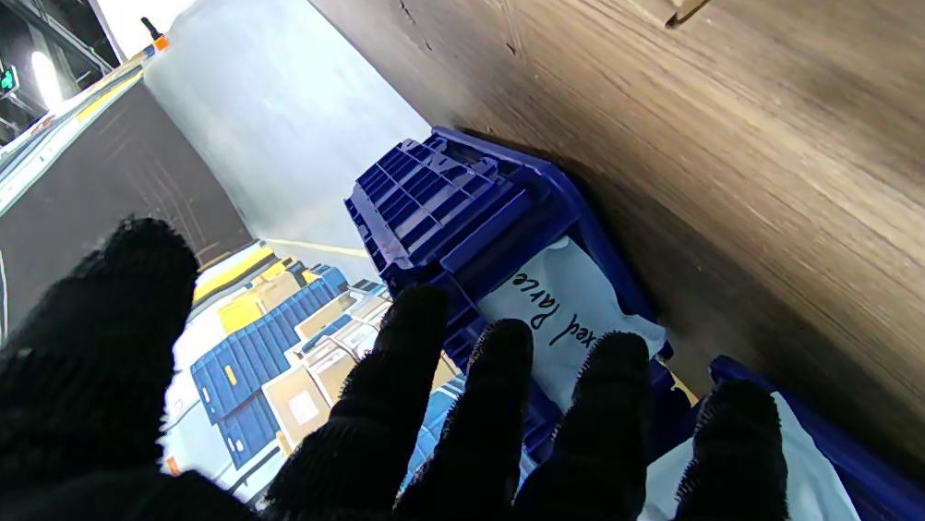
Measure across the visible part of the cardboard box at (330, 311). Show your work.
Physical span ≈ 8.5 cm
Endpoints: (298, 336), (352, 295)
Apparent span = √((352 − 298)² + (336 − 295)²) = 68 px
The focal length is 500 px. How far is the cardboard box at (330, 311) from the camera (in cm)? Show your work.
Distance = focal length × physical span / apparent span = 500 × 8.5 / 68 = 62.5 cm
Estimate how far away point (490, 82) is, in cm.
36.0
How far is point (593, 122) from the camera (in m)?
0.266
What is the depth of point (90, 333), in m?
0.063
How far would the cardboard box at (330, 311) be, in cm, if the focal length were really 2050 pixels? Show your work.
Distance = focal length × physical span / apparent span = 2050 × 8.5 / 68 = 256.2 cm
